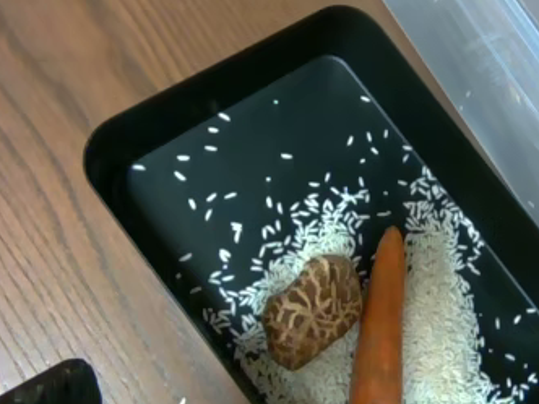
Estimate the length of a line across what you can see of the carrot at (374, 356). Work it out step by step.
Actual span ≈ 2.5 cm
Endpoints: (355, 355), (402, 358)
Span in pixels = √((402 − 355)² + (358 − 355)²) = 47 px
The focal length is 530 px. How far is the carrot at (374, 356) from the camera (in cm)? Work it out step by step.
Distance from the camera = focal length × actual span / span in pixels = 530 × 2.5 / 47 = 28.2 cm
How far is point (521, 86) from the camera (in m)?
0.30
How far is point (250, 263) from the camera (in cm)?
29.3
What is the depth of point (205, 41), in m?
0.33
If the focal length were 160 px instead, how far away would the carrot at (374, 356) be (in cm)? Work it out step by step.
Distance from the camera = focal length × actual span / span in pixels = 160 × 2.5 / 47 = 8.5 cm
